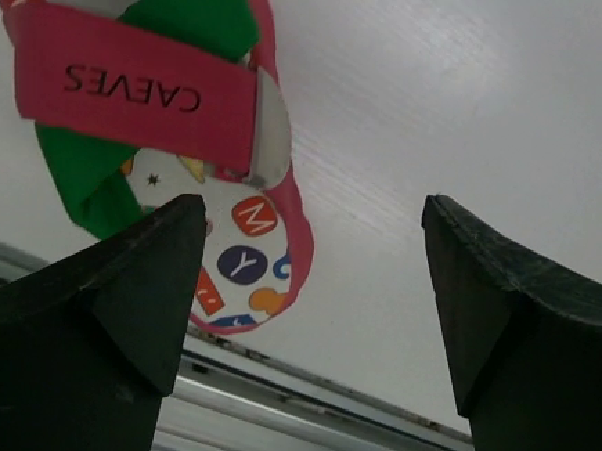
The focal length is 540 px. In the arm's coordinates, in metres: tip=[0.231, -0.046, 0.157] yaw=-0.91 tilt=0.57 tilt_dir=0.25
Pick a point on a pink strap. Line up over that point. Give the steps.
Pink strap: pixel (107, 79)
Going straight down, the gripper lands at: (271, 117)
Offset right in the image ≈ -0.059 m
Offset up in the image ≈ 0.023 m
Image right, in the arm's axes = (cos(yaw), sin(yaw)) = (cos(-0.91), sin(-0.91)) = (0.614, -0.790)
Image up, in the arm's axes = (-sin(yaw), cos(yaw)) = (0.790, 0.614)
Move = offset right × image right + offset up × image up = -0.059 × (0.614, -0.790) + 0.023 × (0.790, 0.614) = (-0.018, 0.061) m
New position = tip + move = (0.231, -0.046) + (-0.018, 0.061) = (0.213, 0.015) m
Distance to move = √((-0.018)² + 0.061²) = 0.064 m
Lined up already (within 0.02 m)? 0.064 ≥ 0.02, so no
